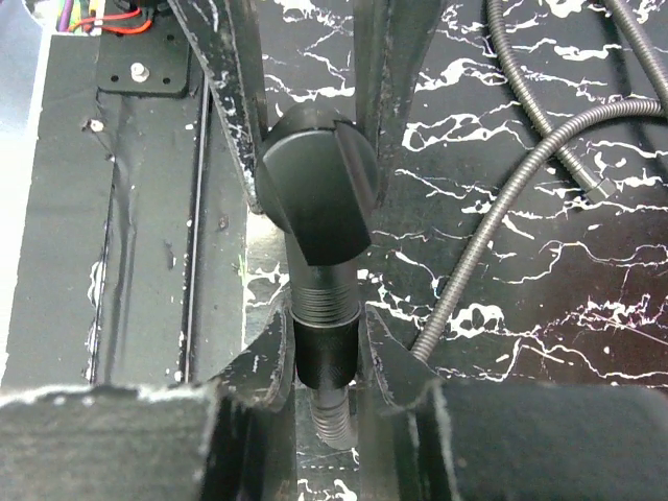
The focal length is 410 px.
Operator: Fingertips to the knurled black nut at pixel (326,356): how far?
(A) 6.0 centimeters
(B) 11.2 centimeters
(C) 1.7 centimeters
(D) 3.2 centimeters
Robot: D
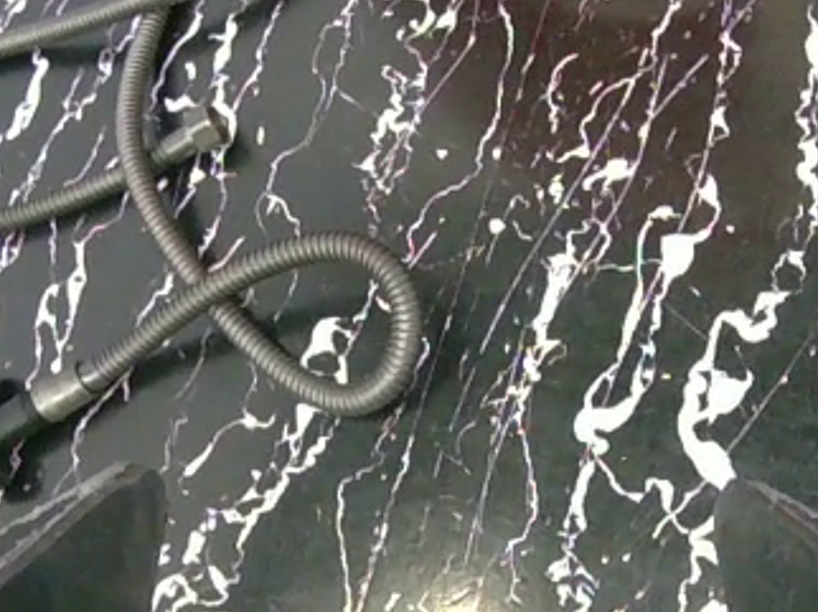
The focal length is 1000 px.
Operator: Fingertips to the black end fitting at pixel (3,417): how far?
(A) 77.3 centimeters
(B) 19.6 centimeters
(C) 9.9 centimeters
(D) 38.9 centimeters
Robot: D
